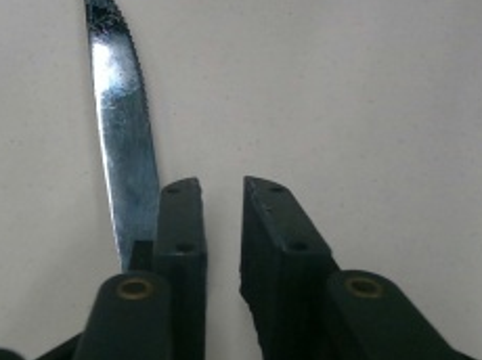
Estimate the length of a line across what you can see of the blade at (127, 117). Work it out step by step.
Actual span: about 1.4 cm
Edges: (99, 122), (146, 115)
Span in pixels = sqrt((146 - 99)^2 + (122 - 115)^2) = 48 px
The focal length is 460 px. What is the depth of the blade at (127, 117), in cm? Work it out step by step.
Depth = focal length * actual span / span in pixels = 460 * 1.4 / 48 = 13.4 cm
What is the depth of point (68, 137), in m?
0.13
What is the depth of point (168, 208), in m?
0.09
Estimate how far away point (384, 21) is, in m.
0.16
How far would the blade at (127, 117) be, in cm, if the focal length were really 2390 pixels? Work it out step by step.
Depth = focal length * actual span / span in pixels = 2390 * 1.4 / 48 = 69.7 cm
